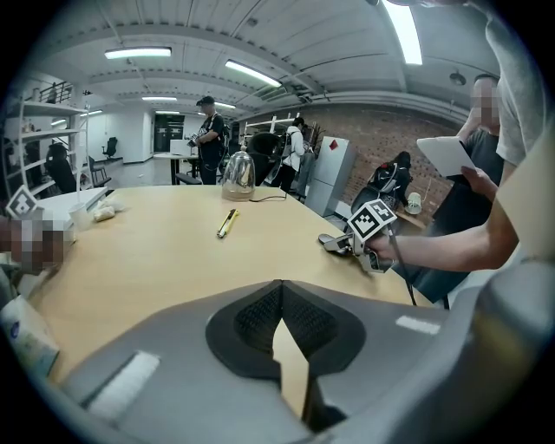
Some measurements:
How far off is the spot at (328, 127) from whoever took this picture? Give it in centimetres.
Maybe 259 centimetres.
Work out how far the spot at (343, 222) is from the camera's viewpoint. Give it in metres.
That's 2.58 metres.
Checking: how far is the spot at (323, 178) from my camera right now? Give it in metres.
About 2.33 metres.
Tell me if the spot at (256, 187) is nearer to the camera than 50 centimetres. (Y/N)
N.
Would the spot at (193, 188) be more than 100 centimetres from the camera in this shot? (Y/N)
N.
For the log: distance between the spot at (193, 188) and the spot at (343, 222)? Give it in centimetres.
roughly 268 centimetres
